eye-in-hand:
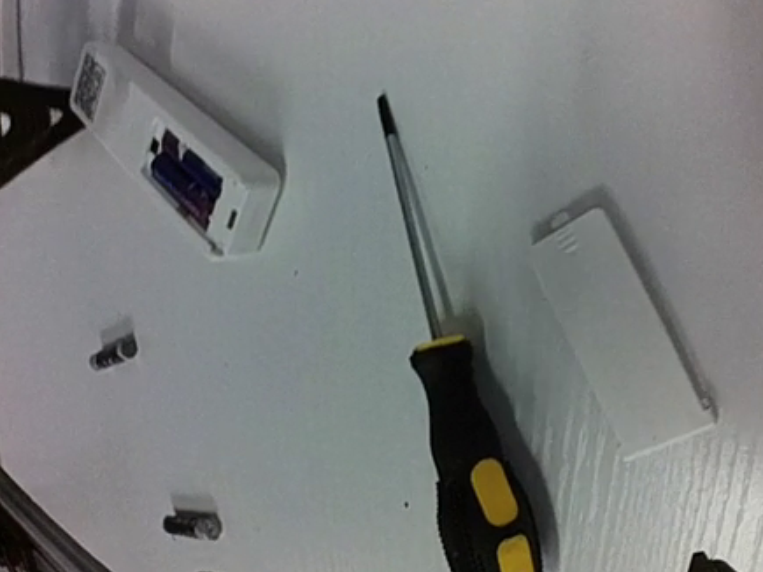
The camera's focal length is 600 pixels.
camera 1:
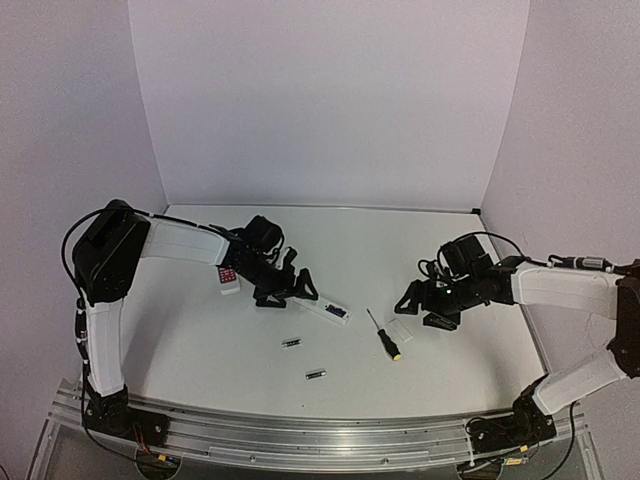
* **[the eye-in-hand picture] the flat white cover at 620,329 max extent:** 6.1 cm
